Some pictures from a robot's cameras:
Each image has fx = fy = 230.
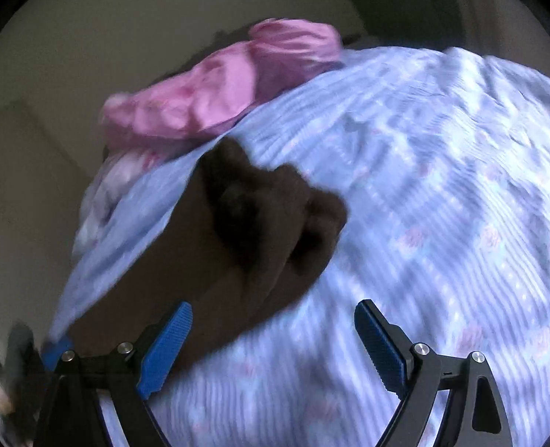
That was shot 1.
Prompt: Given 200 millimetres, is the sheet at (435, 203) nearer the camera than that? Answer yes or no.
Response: Yes.

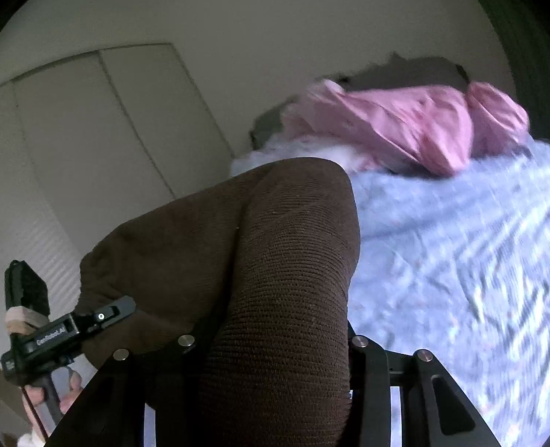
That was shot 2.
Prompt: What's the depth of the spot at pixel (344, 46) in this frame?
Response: 1373 millimetres.

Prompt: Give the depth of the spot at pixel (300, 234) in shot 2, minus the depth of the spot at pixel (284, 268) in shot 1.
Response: -59 millimetres.

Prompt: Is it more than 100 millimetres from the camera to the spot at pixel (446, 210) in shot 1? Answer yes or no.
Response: Yes.

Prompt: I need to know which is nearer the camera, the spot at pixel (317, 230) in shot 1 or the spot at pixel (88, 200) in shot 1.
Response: The spot at pixel (317, 230) in shot 1.

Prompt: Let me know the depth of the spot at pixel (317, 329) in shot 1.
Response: 144 millimetres.

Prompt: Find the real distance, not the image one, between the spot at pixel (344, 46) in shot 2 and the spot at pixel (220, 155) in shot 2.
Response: 1563 millimetres.

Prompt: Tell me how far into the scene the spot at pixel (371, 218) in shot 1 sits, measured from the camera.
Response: 178 millimetres.

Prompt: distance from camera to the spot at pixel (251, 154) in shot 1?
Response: 354 millimetres.

